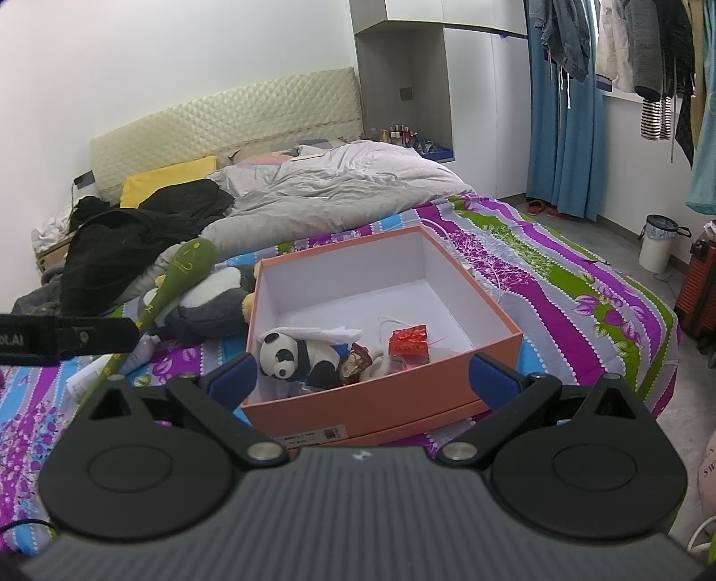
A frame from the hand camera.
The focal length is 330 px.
viewer distance to point <271, 103> = 1.8 metres
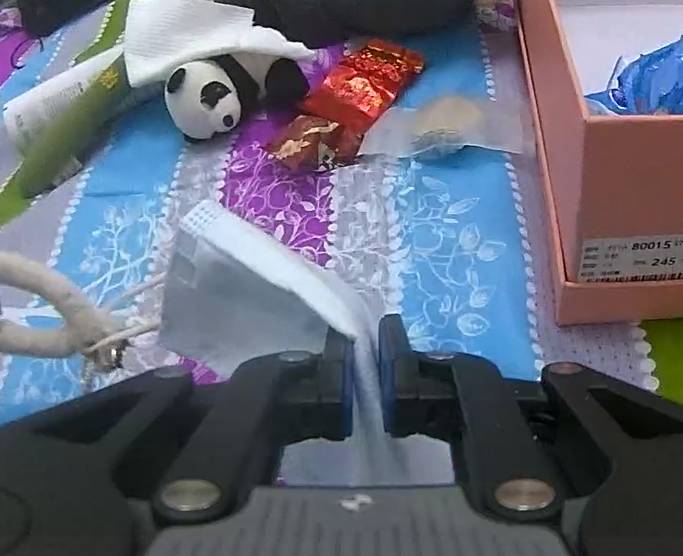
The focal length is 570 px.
viewer distance to point <362, 246> = 0.3 metres
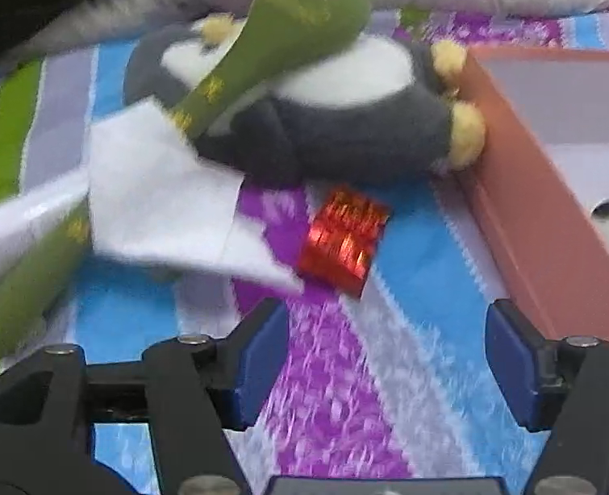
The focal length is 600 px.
viewer distance to point <215, 318> = 0.4 metres
